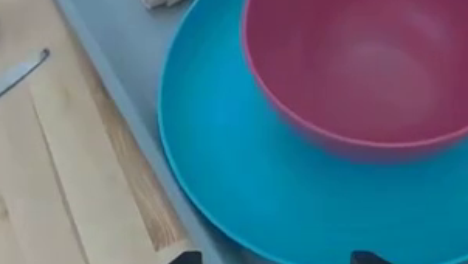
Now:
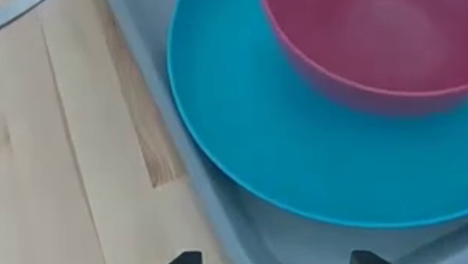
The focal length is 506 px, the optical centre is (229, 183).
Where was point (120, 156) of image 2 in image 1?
[119, 222]
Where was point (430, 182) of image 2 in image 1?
[433, 223]
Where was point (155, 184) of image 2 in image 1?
[157, 247]
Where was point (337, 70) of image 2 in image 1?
[328, 118]
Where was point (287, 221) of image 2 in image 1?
out of view
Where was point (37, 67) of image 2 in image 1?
[30, 139]
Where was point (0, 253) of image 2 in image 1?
out of view
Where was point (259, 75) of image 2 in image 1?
[251, 129]
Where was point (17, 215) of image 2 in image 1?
out of view
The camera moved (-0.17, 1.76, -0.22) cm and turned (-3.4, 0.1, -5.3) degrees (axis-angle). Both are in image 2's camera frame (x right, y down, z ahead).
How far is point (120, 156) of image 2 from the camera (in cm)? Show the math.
Match in image 1: (119, 222)
Lens distortion: small
With the camera's turn undone = (119, 222) rotated by (3.4, -0.1, 5.3) degrees = (117, 182)
Shift in y = 182 - 156 = 26 px
Pixels from centre = 182 - 183 = -1 px
Depth = (focal length × move down - pixels from centre × move ahead) / shift = (506 × 1.76 - (-1) × (-0.22)) / 26 = (890.56 - 0.22) / 26 = 890.34 / 26 = 34.2 cm
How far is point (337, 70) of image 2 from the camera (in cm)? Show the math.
Match in image 1: (328, 118)
Lens distortion: small
With the camera's turn undone = (328, 118) rotated by (3.4, -0.1, 5.3) degrees = (335, 97)
Shift in y = 97 - 70 = 27 px
Pixels from centre = 97 - 183 = -86 px
Depth = (focal length × move down - pixels from centre × move ahead) / shift = (506 × 1.76 - (-86) × (-0.22)) / 27 = (890.56 - 18.92) / 27 = 871.64 / 27 = 32.3 cm
